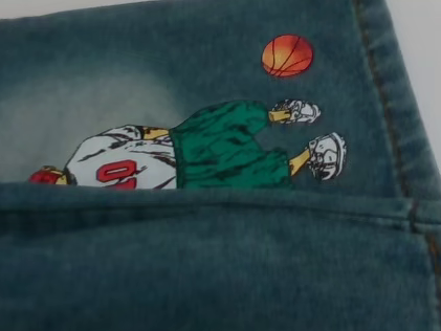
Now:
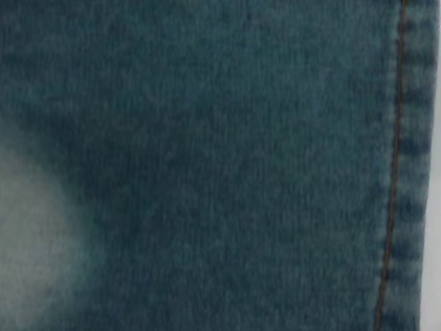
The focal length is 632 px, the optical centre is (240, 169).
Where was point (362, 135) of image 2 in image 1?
out of view
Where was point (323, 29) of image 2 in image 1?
[366, 300]
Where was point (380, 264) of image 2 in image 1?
out of view
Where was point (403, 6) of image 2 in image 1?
[438, 277]
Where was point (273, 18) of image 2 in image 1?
[320, 292]
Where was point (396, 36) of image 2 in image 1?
[436, 302]
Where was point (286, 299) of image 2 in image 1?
out of view
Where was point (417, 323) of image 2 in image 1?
out of view
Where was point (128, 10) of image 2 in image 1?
[191, 298]
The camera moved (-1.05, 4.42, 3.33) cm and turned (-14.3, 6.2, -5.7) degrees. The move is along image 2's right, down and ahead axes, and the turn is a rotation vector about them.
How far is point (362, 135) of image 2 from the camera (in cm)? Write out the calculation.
Match in image 1: out of view, so can't triangulate
Depth by eye: about 23.9 cm
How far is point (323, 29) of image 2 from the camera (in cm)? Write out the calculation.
Match in image 1: (366, 300)
Lens distortion: small
Corrected for the turn = (366, 300) rotated by (14.3, -6.2, 5.7) degrees = (289, 148)
Disparity in y = 148 - 29 = 119 px
Pixels from centre = 148 - 169 = -21 px
Depth = (focal length * move down - pixels from centre * move ahead) / disparity = (632 * 4.42 - (-21) * 3.33) / 119 = (2793.44 - (-69.93)) / 119 = 2863.37 / 119 = 24.1 cm
